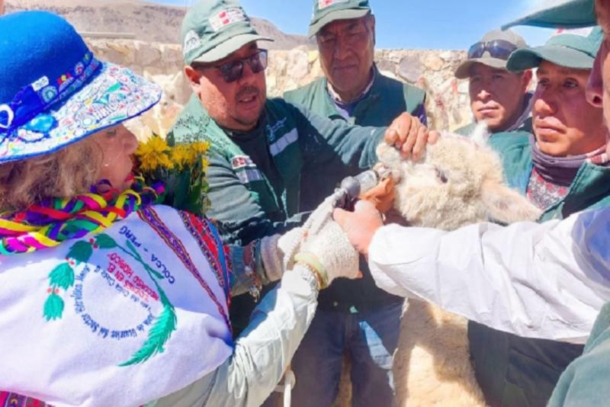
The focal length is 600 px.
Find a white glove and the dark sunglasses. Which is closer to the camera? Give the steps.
White glove: at (329, 254), depth ≈ 120.8 cm
Dark sunglasses: at (239, 65), depth ≈ 142.4 cm
Depths: 120.8 < 142.4
Closer to the camera: white glove
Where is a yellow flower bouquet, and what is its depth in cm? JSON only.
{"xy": [176, 171], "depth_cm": 119.1}
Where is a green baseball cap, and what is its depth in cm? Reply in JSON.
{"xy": [560, 52], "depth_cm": 135.2}
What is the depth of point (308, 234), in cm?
125.7
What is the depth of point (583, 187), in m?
1.233
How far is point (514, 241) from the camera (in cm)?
110.6
